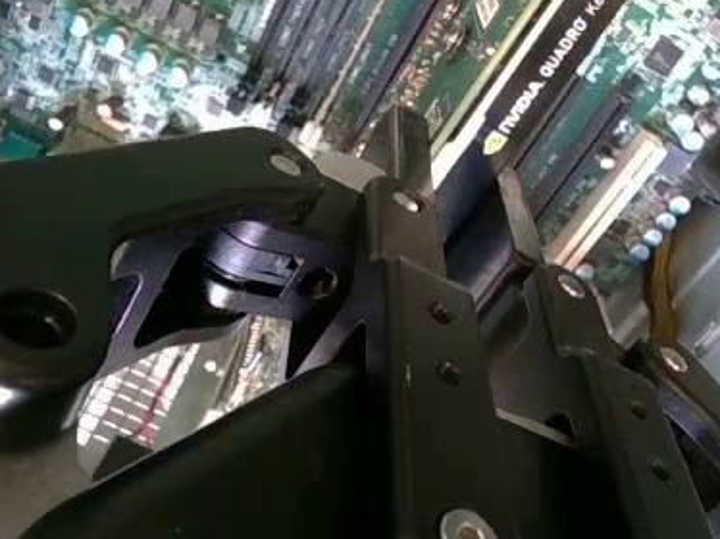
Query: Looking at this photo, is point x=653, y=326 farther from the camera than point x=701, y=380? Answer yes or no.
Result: Yes.
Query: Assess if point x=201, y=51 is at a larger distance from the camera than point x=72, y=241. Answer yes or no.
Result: Yes.
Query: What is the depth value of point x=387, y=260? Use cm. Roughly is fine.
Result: 10 cm.
